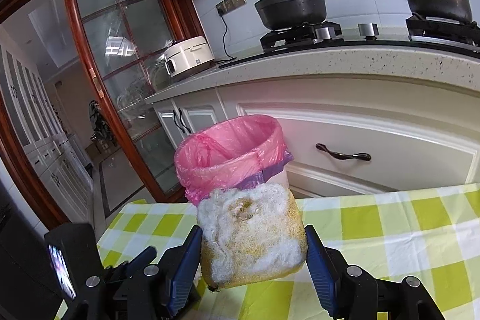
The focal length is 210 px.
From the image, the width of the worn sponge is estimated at 5.6 centimeters.
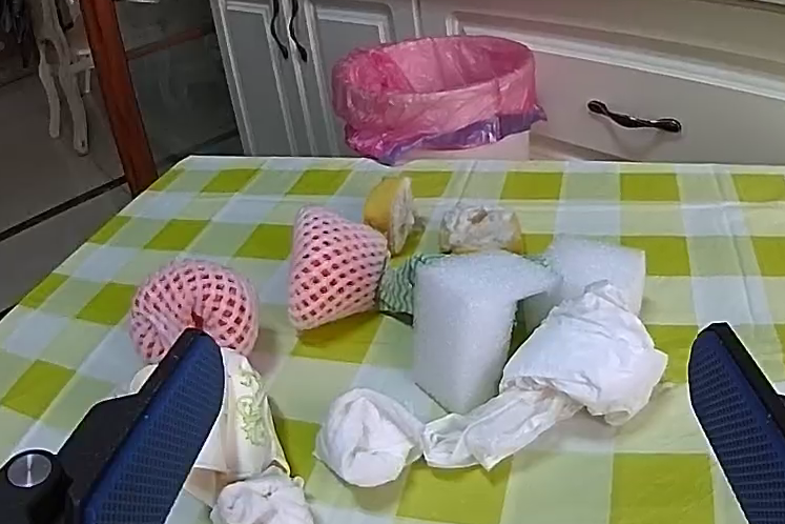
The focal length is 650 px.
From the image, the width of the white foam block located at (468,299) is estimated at 6.2 centimeters.
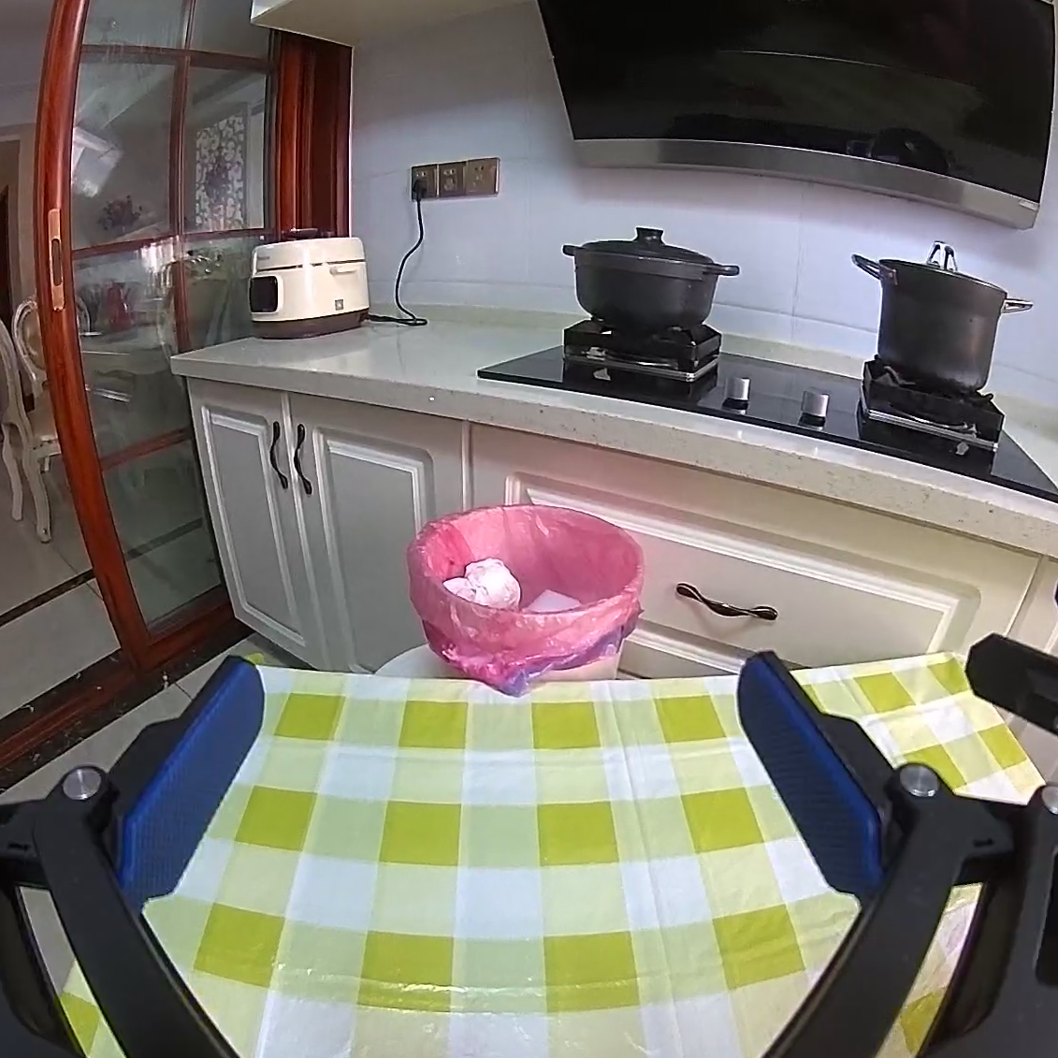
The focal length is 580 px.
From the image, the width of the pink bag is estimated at 22.5 centimeters.
